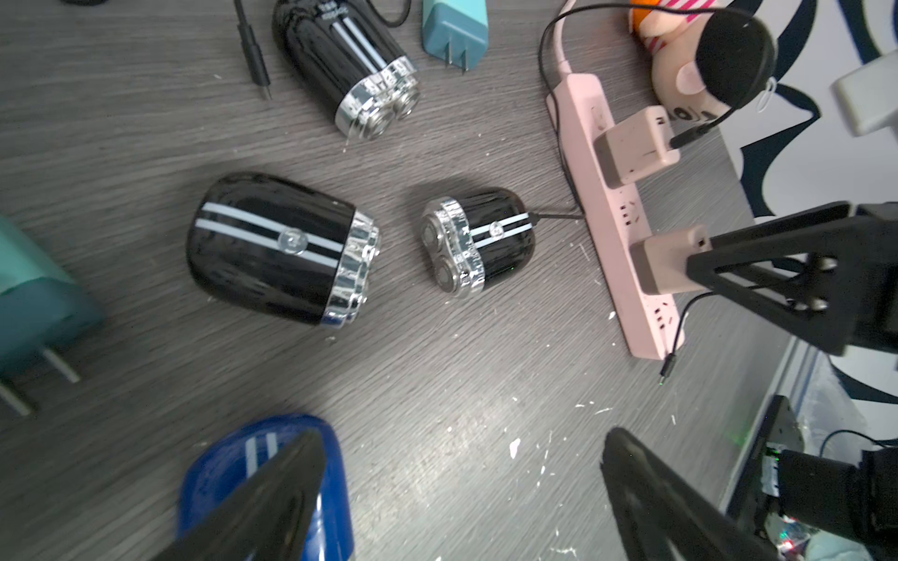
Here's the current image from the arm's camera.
Input: Estimate the sideways and vertical offset of the teal plug adapter from the gripper's line of sight. Report lengths in centimetres.
Output: 0.2 to the left, 13.1 up
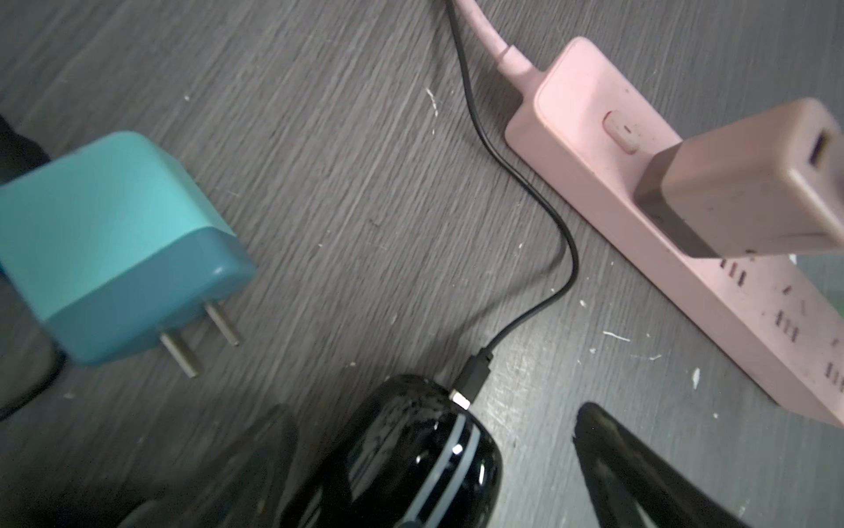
Input: Estimate the sideways and vertical offset of the larger teal adapter at [124, 255] from the gripper's line of sight. Report lengths in centimetres.
Output: 7.5 to the left, 5.5 up
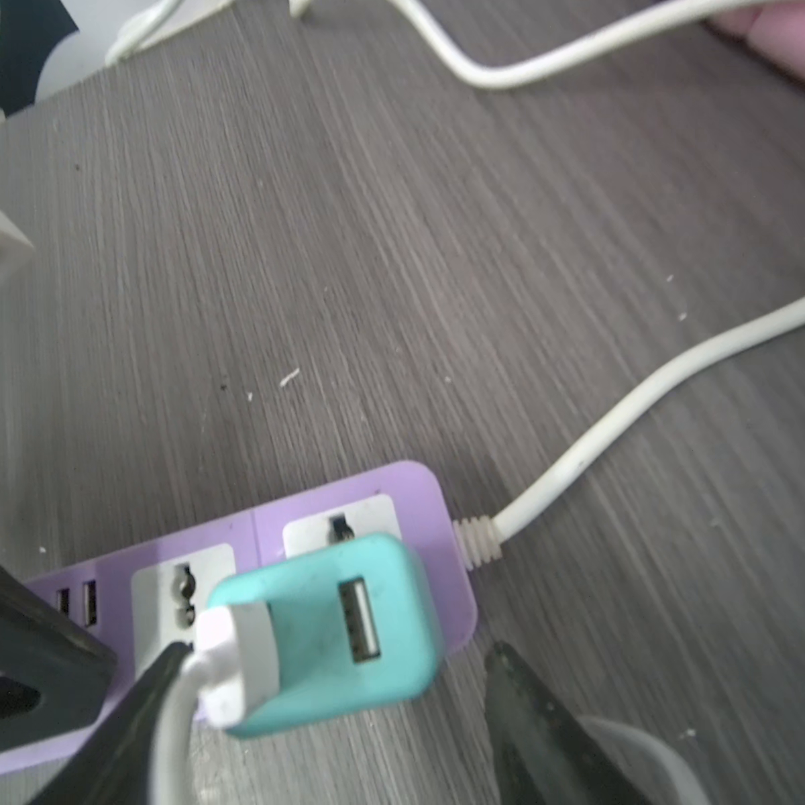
Input: Estimate the sideways and vertical offset of the teal plug adapter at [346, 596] from the gripper's line of sight. Report lengths in centimetres.
Output: 0.2 to the left, 2.4 up
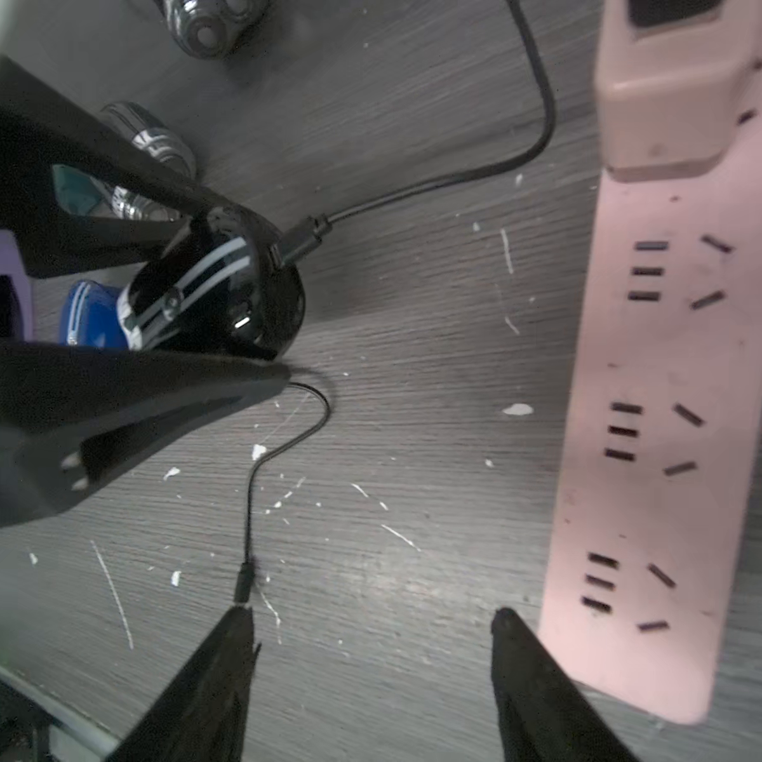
Input: Estimate the sideways and vertical offset of the pink power strip from the gripper's line of sight. Report lengths in centimetres.
Output: 8.3 to the right, 6.8 up
